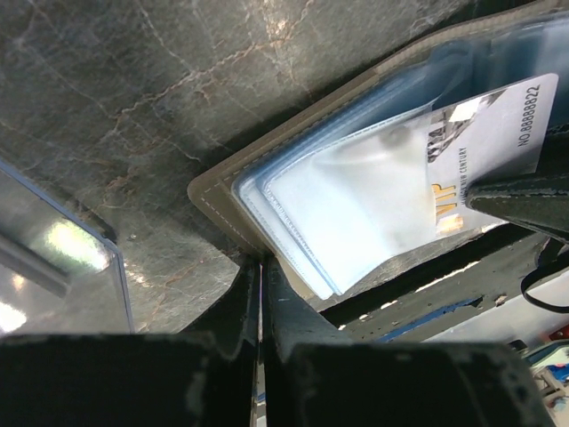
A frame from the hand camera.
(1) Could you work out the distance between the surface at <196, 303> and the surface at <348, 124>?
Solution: 99 mm
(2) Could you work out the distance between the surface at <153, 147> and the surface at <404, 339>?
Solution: 271 mm
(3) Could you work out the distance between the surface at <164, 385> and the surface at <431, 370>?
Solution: 22 mm
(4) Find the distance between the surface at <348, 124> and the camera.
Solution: 103 mm
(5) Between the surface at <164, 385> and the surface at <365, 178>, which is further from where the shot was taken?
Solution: the surface at <365, 178>
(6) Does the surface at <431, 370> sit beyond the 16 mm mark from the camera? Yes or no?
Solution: yes
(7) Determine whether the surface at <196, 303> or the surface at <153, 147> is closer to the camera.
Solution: the surface at <153, 147>
